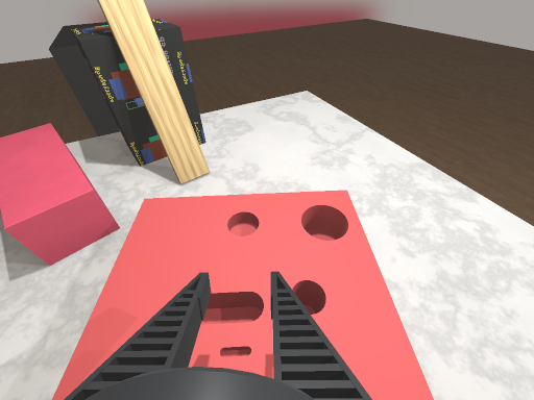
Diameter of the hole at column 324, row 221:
4.2 cm
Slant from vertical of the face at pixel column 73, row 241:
0°
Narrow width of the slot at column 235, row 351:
0.5 cm
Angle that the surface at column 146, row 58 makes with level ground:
65°
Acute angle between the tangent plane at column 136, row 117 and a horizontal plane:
90°
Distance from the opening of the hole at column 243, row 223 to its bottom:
1.4 cm
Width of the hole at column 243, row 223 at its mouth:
2.9 cm
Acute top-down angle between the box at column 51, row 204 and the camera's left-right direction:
47°
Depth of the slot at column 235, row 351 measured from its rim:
0.7 cm
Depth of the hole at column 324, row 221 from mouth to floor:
3.7 cm
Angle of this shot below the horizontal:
45°
